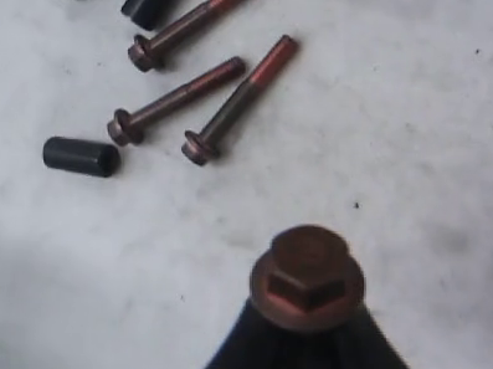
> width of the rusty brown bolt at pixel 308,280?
Around 1.8 cm, I'd say.
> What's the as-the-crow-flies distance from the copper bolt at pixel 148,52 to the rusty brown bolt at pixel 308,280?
Close to 21.9 cm.
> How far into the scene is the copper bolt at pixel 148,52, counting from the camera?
29.1 cm.
